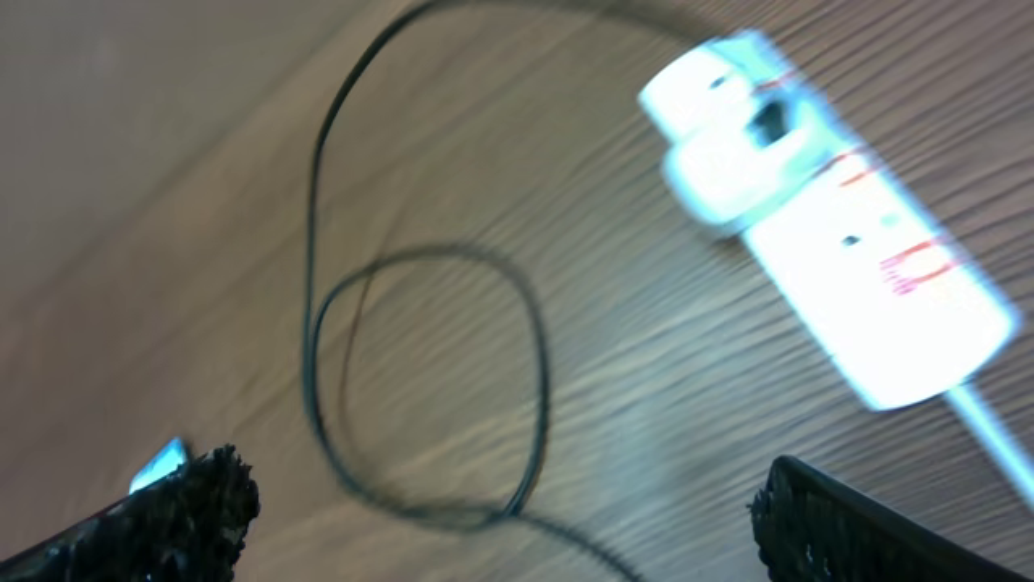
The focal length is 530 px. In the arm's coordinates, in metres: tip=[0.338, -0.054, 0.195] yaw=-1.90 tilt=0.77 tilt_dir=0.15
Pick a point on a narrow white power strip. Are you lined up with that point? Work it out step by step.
Narrow white power strip: pixel (777, 177)
Where the gripper would land, going straight down: (672, 438)
Offset right in the picture: about 0.060 m
Offset up in the picture: about 0.116 m
Picture right, in the arm's axes = (cos(yaw), sin(yaw)) = (cos(-1.90), sin(-1.90)) = (-0.323, -0.946)
Picture up, in the arm's axes = (-sin(yaw), cos(yaw)) = (0.946, -0.323)
Move = offset right * picture right + offset up * picture up = 0.060 * (-0.323, -0.946) + 0.116 * (0.946, -0.323) = (0.090, -0.094) m
New position = tip + move = (0.338, -0.054) + (0.090, -0.094) = (0.428, -0.148) m
Distance to move = sqrt(0.090^2 + (-0.094)^2) = 0.130 m
Lined up (within 0.02 m)? 0.130 >= 0.02, so no
